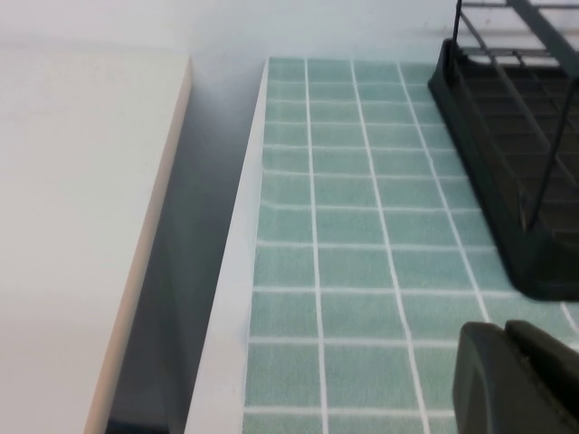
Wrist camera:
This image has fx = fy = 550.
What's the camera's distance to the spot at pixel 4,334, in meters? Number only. 0.293
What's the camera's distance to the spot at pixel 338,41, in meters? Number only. 0.541
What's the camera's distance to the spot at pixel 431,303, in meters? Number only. 0.310
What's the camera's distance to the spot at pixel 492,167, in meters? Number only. 0.371
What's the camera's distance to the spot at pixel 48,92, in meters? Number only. 0.492
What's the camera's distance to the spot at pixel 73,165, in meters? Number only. 0.411
